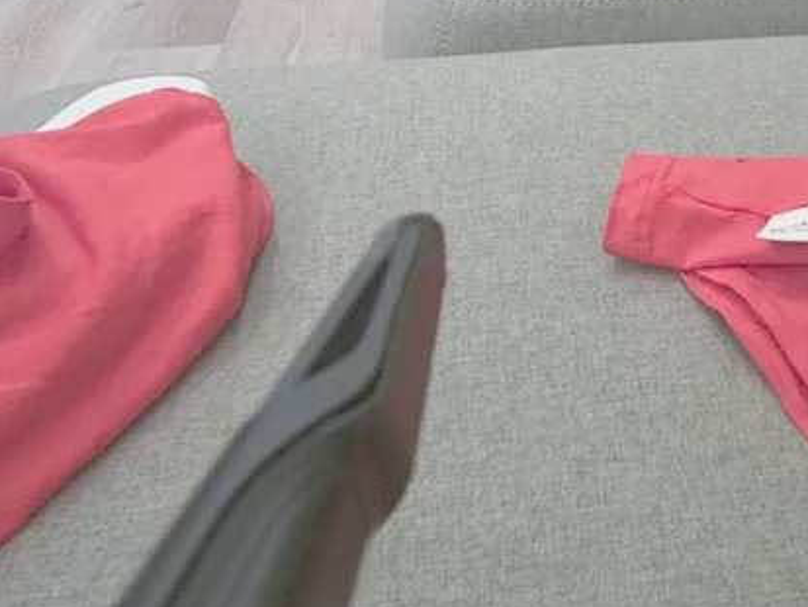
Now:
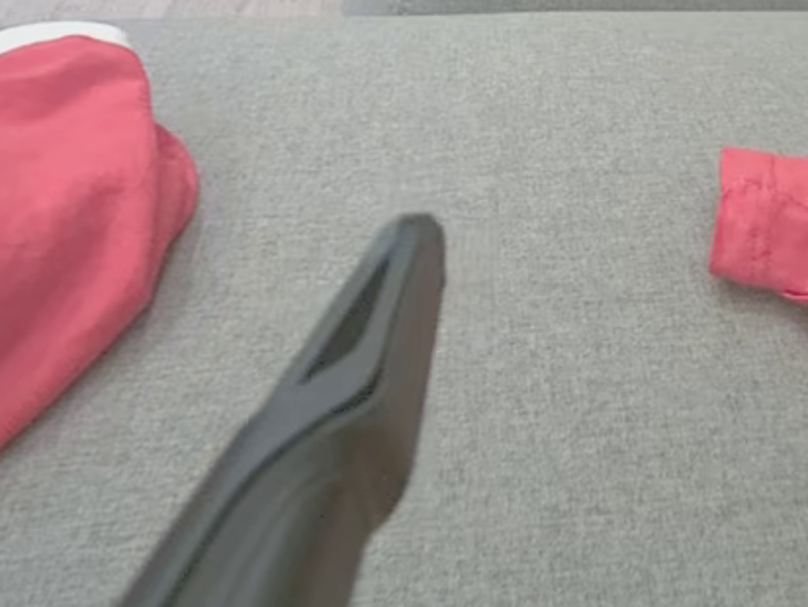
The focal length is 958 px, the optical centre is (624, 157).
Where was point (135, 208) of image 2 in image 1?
[226, 229]
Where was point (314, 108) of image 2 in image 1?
[366, 141]
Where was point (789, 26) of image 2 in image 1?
[786, 50]
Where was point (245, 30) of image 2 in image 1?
[302, 76]
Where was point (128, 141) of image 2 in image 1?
[216, 175]
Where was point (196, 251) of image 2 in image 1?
[274, 265]
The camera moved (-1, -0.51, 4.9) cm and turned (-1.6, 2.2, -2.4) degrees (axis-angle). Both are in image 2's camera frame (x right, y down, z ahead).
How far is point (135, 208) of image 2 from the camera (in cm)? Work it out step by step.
In image 1: (226, 229)
Lens distortion: small
Corrected for the turn = (226, 229) rotated by (1.6, -2.2, 2.4) degrees = (181, 185)
Parallax in x = 181 - 135 = 46 px
Pixels from centre = 181 - 624 = -443 px
Depth = (focal length * move right - pixels from centre * move ahead) / parallax = (958 * (-1) - (-443) * 4.9) / 46 = (-958 - (-2170.7)) / 46 = 1212.7 / 46 = 26.4 cm
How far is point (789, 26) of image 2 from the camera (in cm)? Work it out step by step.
In image 1: (786, 50)
Lens distortion: small
Corrected for the turn = (786, 50) rotated by (1.6, -2.2, 2.4) degrees = (754, 30)
Parallax in x = 754 - 789 = -35 px
Pixels from centre = 754 - 624 = 130 px
Depth = (focal length * move right - pixels from centre * move ahead) / parallax = (958 * (-1) - 130 * 4.9) / (-35) = (-958 - 637) / (-35) = -1595 / (-35) = 45.6 cm
